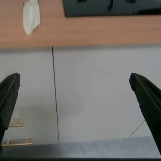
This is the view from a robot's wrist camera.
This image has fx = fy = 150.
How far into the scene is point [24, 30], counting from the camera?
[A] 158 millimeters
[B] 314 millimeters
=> B
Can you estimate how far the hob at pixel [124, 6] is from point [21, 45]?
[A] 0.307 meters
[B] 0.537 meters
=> A
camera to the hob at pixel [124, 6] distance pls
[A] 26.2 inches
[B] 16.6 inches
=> B
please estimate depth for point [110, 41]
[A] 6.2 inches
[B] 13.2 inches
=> B
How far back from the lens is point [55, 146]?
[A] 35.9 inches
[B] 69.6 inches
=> A
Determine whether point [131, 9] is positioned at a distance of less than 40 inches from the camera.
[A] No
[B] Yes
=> B
